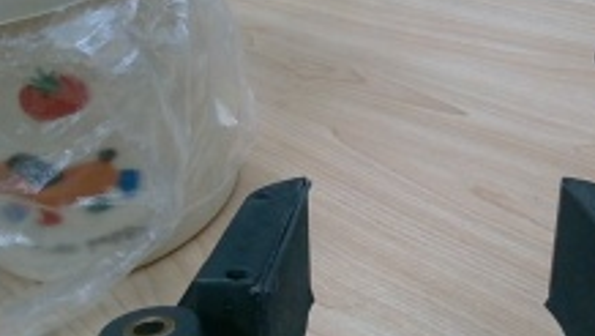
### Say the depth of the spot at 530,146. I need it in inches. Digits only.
11.6

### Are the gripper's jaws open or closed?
Open, with nothing between them.

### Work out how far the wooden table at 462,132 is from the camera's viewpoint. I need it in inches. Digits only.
12.4

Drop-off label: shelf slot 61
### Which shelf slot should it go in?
It should go in shelf slot 61.

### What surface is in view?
It is a light surface with a wood-grain pattern.

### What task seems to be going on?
A gripper seems to be positioned near a container, perhaps to handle it or its plastic.

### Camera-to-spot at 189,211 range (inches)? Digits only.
10.5

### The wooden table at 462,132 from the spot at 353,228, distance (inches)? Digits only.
3.5

